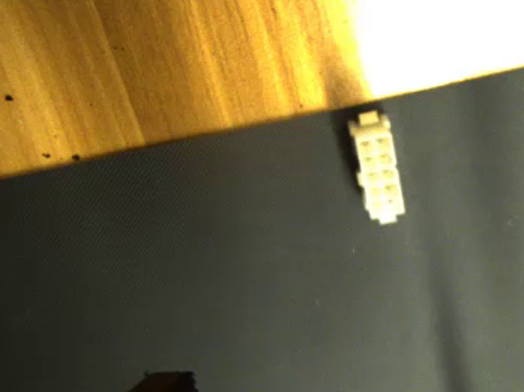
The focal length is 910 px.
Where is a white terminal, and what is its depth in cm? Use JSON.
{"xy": [377, 177], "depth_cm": 26.2}
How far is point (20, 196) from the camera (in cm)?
26.4
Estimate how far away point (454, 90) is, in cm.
26.7
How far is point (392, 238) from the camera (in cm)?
28.4
